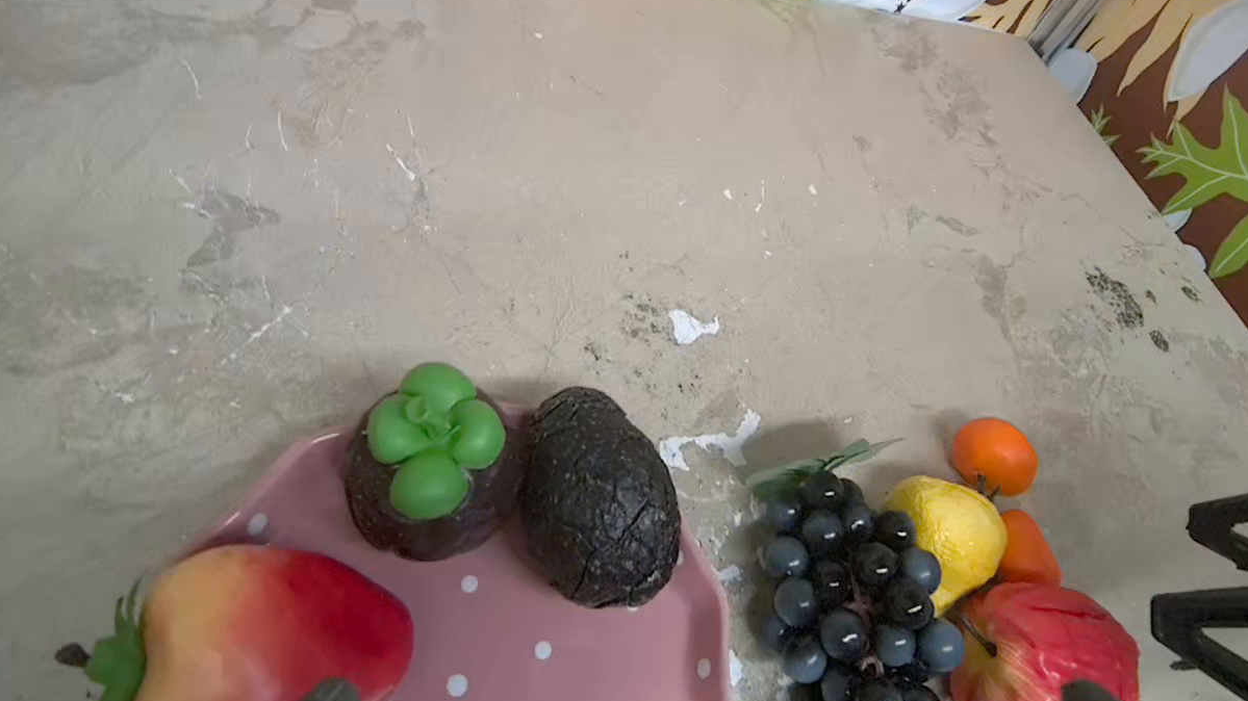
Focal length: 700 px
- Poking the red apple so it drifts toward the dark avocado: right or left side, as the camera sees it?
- left
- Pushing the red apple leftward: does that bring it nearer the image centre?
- no
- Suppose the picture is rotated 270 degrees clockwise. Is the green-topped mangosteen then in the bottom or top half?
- bottom
